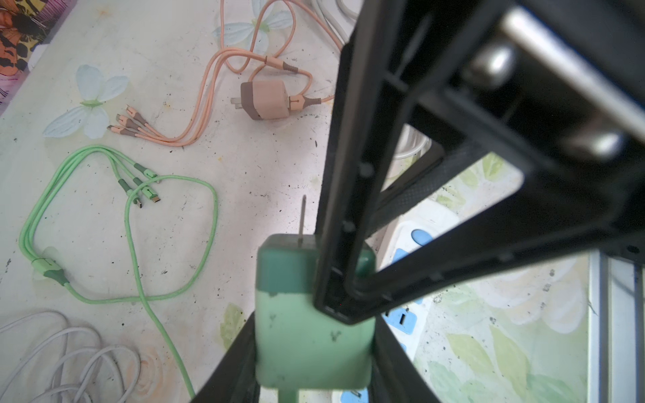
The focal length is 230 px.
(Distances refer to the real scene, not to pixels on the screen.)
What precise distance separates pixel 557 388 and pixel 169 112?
0.481 m

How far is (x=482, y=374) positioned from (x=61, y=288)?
0.426 metres

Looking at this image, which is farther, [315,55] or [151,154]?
[315,55]

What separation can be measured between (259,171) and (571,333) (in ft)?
1.109

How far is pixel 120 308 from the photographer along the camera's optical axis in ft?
0.761

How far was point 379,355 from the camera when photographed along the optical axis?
0.073m

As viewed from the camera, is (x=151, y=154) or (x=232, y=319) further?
(x=151, y=154)

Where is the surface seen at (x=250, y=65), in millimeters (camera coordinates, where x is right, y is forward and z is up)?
(-86, 298, 160)

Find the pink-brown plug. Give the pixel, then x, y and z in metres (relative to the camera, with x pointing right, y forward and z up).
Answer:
(268, 100), at (-0.049, 0.237, 0.093)

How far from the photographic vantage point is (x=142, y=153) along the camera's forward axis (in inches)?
10.80

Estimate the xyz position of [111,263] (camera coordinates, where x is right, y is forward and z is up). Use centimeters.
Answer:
(-22.0, 24.4, -6.9)

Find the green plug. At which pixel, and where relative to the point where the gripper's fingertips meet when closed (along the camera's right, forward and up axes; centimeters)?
[297, 335], offset (-0.6, -2.4, 0.9)

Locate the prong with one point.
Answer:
(302, 220)

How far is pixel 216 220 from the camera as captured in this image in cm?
24.9

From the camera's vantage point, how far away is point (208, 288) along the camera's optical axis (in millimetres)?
232

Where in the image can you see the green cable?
(139, 244)

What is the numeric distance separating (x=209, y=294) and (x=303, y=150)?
175 mm

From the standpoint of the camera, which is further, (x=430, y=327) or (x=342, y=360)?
(x=430, y=327)

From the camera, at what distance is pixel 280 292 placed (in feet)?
0.232

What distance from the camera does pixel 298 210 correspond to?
0.811 ft

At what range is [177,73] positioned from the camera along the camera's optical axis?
0.301 meters
